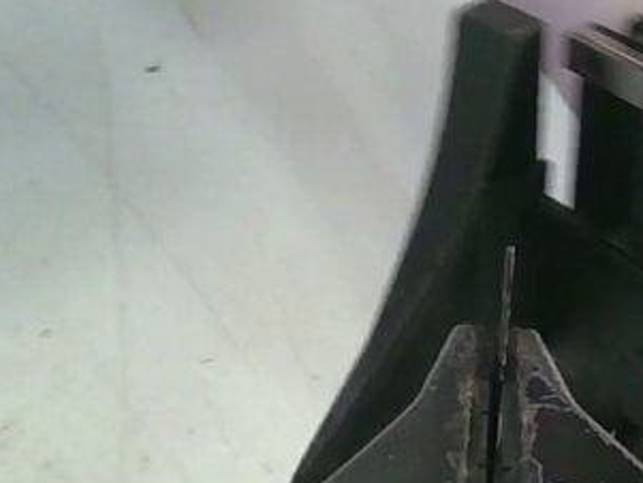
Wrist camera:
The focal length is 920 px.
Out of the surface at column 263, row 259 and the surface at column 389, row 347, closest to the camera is the surface at column 389, row 347.
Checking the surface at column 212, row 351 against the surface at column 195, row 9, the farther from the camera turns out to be the surface at column 195, row 9.
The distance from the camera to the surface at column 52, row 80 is 18.5 in.
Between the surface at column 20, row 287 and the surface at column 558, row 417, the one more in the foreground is the surface at column 558, row 417.
